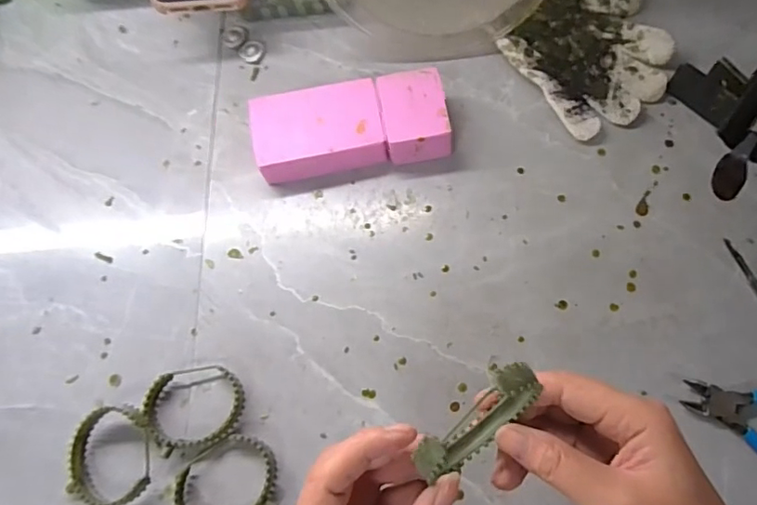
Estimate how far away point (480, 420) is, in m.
0.234
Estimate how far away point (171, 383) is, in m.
0.377
